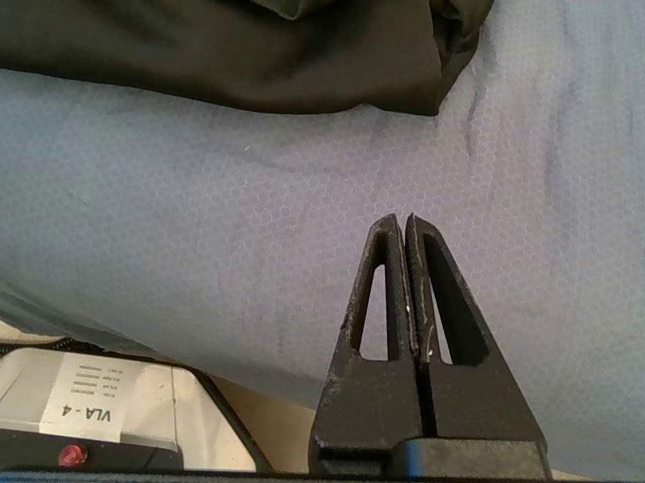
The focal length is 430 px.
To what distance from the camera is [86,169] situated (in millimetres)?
338

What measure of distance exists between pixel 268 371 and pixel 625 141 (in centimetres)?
33.1

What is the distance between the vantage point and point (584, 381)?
0.283 meters

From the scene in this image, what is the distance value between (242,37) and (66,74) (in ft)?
0.480

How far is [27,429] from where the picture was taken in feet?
2.414

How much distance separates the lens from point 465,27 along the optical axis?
322mm

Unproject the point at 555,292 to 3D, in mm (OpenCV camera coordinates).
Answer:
(162, 35, 285)

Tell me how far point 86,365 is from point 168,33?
64.4cm

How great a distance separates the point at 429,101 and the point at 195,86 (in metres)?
0.169

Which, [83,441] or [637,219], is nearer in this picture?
[637,219]

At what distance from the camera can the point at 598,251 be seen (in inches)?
11.38

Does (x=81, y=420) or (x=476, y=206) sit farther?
(x=81, y=420)

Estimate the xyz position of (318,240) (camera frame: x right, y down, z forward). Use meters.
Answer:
(-0.002, -0.001, 0.308)

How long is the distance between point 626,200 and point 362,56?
0.221 metres

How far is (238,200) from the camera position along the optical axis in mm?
320

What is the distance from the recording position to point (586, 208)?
0.298 m

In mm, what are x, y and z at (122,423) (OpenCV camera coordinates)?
(-314, 289, 712)

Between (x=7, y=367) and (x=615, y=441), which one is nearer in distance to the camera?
(x=615, y=441)

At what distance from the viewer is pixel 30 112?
0.355 meters

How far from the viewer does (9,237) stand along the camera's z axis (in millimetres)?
350

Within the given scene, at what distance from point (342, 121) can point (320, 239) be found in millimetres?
93
